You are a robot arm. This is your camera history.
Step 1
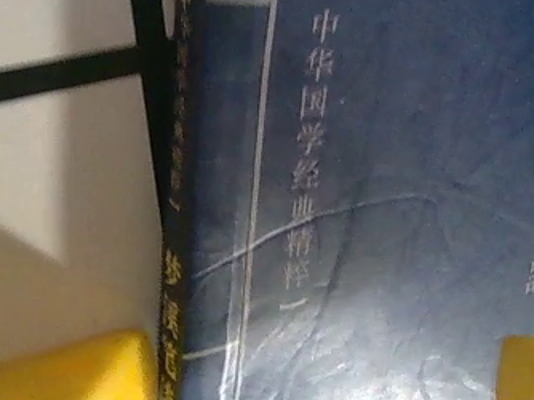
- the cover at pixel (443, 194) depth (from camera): 4 inches
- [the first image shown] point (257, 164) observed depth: 3 inches
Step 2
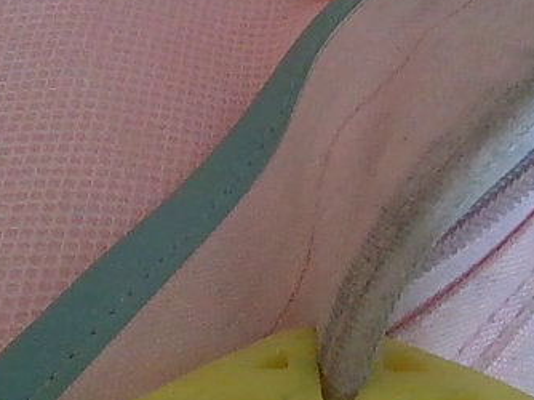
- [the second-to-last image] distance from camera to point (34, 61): 3 inches
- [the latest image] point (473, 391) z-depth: 3 inches
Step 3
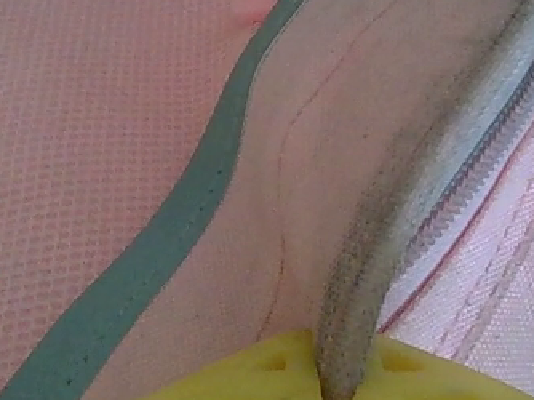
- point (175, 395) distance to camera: 3 inches
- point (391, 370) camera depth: 3 inches
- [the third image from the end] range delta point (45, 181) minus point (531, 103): -1 inch
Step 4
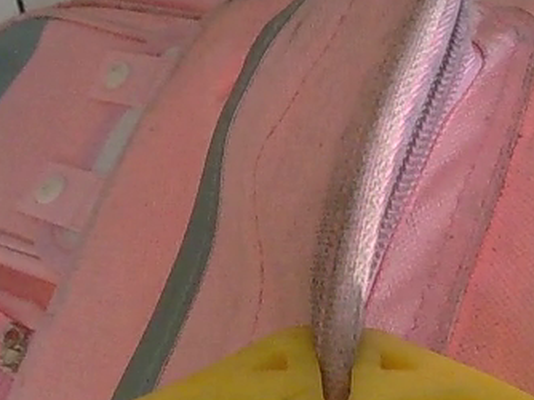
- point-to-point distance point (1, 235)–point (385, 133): 11 inches
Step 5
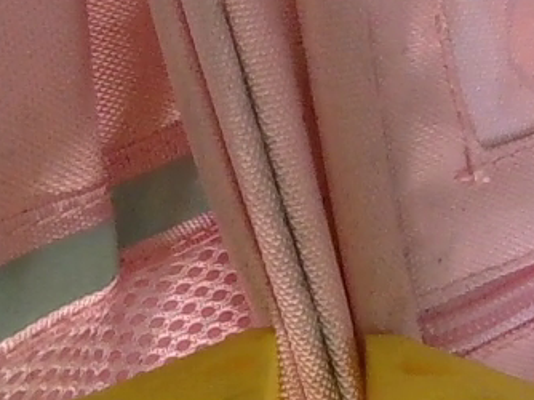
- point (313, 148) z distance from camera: 4 inches
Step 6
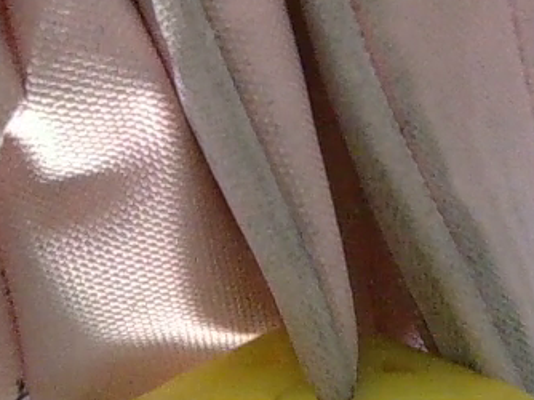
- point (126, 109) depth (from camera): 3 inches
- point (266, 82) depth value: 3 inches
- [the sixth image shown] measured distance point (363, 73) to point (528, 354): 2 inches
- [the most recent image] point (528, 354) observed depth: 4 inches
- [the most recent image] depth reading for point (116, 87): 3 inches
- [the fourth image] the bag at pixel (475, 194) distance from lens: 5 inches
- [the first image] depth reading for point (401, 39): 3 inches
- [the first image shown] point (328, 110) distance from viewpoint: 3 inches
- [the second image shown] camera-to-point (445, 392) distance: 3 inches
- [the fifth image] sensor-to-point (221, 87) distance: 3 inches
